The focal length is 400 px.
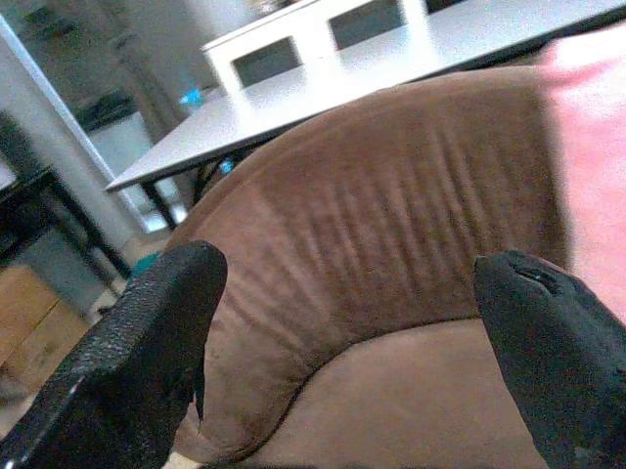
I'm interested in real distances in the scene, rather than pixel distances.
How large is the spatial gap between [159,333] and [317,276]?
0.592 metres

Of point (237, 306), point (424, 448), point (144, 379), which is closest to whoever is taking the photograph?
point (144, 379)

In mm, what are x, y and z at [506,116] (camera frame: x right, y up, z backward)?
(262, 166, -553)

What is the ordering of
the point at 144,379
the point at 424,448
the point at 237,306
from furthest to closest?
the point at 237,306
the point at 424,448
the point at 144,379

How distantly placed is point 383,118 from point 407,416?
44.2cm

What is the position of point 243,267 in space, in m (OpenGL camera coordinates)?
(-0.116, -0.049, -0.616)

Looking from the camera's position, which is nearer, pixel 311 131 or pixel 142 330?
pixel 142 330

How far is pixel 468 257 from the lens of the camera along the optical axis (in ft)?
1.995

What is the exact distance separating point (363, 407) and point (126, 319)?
0.586 metres

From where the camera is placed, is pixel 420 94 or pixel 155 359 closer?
pixel 155 359

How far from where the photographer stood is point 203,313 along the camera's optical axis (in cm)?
8.6

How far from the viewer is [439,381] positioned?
0.577 meters

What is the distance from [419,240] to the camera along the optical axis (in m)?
0.621

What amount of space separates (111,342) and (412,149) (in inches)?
23.25

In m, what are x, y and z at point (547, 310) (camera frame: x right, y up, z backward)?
(0.041, -0.013, -0.072)

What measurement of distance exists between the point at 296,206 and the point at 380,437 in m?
0.357

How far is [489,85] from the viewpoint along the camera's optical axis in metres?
0.578

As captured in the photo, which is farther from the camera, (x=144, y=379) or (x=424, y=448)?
(x=424, y=448)

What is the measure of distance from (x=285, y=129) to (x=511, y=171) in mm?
415

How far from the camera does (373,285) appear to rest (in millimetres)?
657

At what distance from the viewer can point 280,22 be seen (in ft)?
4.073

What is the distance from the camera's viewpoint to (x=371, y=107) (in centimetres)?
64.6

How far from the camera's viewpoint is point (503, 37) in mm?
710
